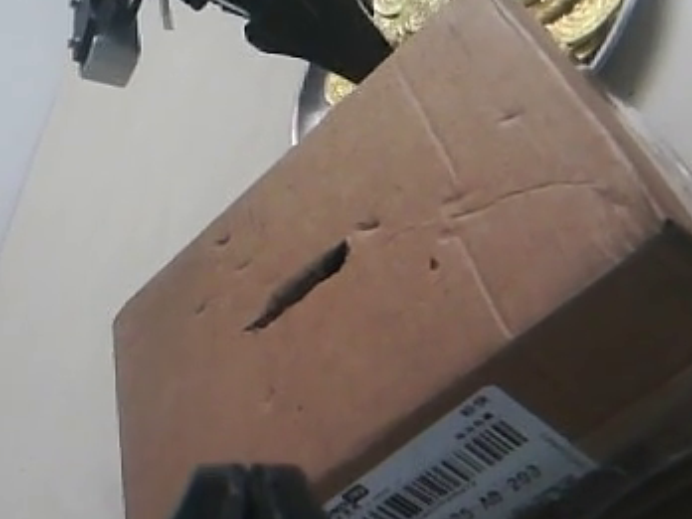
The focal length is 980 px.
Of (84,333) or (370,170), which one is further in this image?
(84,333)

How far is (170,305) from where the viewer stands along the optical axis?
1.183 ft

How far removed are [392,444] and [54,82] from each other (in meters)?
0.695

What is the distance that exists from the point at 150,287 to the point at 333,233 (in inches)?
3.86

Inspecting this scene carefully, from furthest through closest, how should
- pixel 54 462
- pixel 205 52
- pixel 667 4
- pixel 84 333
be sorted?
pixel 205 52 → pixel 84 333 → pixel 54 462 → pixel 667 4

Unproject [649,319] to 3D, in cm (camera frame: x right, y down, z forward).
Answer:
(7.3, 1.5, 24.8)

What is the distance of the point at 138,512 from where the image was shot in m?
0.316

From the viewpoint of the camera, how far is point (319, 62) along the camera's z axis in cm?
46.7

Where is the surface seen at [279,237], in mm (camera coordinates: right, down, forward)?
(-23, -7, 333)

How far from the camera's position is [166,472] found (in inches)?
12.41

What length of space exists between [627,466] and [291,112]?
34.4cm

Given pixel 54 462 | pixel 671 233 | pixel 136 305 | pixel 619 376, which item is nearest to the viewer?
pixel 671 233

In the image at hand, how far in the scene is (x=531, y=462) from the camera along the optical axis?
0.272 meters

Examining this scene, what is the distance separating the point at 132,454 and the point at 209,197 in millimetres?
279

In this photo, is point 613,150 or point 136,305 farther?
point 136,305

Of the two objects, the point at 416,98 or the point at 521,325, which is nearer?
the point at 521,325

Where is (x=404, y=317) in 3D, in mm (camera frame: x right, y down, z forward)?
(16, 16, 275)

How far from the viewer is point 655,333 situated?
0.251m

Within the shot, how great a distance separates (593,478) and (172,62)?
0.525 meters

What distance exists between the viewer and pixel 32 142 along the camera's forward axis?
2.743 feet

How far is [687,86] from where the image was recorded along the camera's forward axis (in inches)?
15.27

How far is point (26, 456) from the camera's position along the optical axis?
60.1 centimetres

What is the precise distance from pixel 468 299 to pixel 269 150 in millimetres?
326
